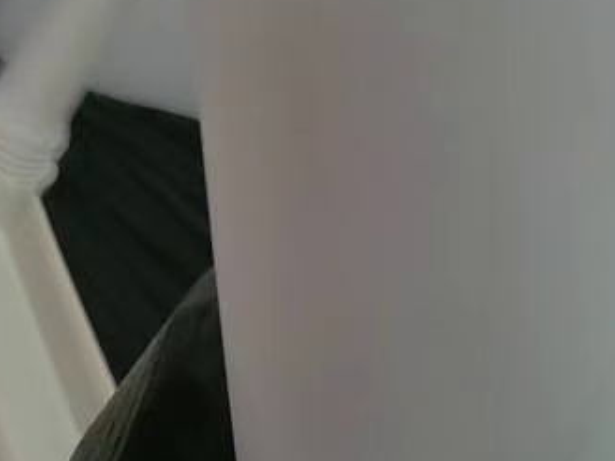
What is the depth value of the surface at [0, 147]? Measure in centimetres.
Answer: 39.7 cm.
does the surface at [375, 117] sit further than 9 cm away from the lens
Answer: No.
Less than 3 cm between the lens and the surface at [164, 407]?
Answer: No.
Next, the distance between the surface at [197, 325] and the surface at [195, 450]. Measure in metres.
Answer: 0.012 m.
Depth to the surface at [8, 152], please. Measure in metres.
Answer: 0.401 m.
